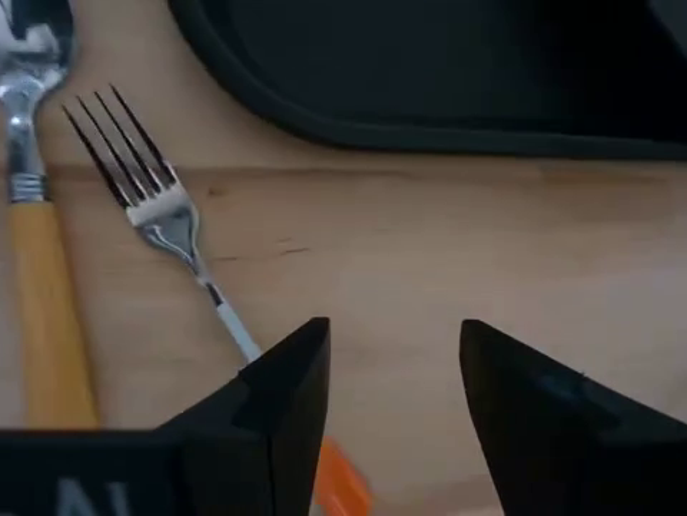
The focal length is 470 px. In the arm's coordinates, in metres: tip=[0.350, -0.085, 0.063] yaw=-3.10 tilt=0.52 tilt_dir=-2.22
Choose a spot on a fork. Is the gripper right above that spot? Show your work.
Fork: pixel (162, 215)
Where the gripper would land: (324, 321)
Offset right in the picture ≈ -0.056 m
Offset up in the picture ≈ 0.037 m
Picture right, in the arm's axes = (cos(yaw), sin(yaw)) = (cos(-3.10), sin(-3.10)) = (-0.999, -0.042)
Picture up, in the arm's axes = (-sin(yaw), cos(yaw)) = (0.042, -0.999)
Move = offset right × picture right + offset up × picture up = -0.056 × (-0.999, -0.042) + 0.037 × (0.042, -0.999) = (0.057, -0.035) m
Goal = tip + move = (0.350, -0.085) + (0.057, -0.035) = (0.407, -0.120) m
Distance to move = √(0.057² + (-0.035)²) = 0.067 m
Lined up (within 0.02 m)? 0.067 ≥ 0.02, so no
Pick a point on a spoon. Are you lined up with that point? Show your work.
Spoon: pixel (33, 215)
Where the gripper would land: (324, 321)
Offset right in the picture ≈ -0.092 m
Offset up in the picture ≈ 0.036 m
Picture right, in the arm's axes = (cos(yaw), sin(yaw)) = (cos(-3.10), sin(-3.10)) = (-0.999, -0.042)
Picture up, in the arm's axes = (-sin(yaw), cos(yaw)) = (0.042, -0.999)
Move = offset right × picture right + offset up × picture up = -0.092 × (-0.999, -0.042) + 0.036 × (0.042, -0.999) = (0.093, -0.032) m
Goal = tip + move = (0.350, -0.085) + (0.093, -0.032) = (0.443, -0.117) m
Distance to move = √(0.093² + (-0.032)²) = 0.098 m
Lined up (within 0.02 m)? 0.098 ≥ 0.02, so no
